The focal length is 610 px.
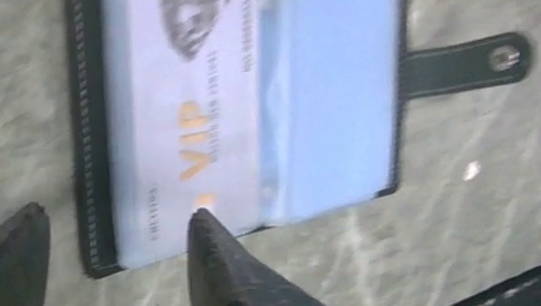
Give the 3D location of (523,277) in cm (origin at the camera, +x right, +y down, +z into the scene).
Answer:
(14.5, 7.3, 39.9)

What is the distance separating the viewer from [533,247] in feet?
1.30

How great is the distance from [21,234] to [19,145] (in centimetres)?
7.8

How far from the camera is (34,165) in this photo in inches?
7.19

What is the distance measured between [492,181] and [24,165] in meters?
0.26

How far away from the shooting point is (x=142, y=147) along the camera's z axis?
0.20 meters

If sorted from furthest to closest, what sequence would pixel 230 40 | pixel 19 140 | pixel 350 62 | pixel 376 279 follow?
pixel 376 279, pixel 350 62, pixel 230 40, pixel 19 140

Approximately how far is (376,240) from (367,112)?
0.226 feet

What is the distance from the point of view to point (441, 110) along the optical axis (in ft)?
1.03

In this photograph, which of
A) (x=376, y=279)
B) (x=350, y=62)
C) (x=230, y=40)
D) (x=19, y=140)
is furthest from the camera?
(x=376, y=279)

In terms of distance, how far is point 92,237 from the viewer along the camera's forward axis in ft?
0.64

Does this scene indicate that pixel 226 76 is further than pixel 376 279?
No

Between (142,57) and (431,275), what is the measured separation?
211 millimetres

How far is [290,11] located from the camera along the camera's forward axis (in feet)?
0.75

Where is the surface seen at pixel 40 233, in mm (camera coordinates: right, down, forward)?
(-48, 17, 122)

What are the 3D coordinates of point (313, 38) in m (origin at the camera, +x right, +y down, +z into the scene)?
(0.015, -0.043, 0.237)

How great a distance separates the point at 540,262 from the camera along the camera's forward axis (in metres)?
0.41

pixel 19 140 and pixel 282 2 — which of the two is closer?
pixel 19 140

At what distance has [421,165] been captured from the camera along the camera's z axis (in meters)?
0.31

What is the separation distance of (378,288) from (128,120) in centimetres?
16.8

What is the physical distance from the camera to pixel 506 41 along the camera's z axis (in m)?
0.34

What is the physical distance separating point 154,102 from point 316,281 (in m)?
0.12

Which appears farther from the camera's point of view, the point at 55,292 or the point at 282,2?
the point at 282,2
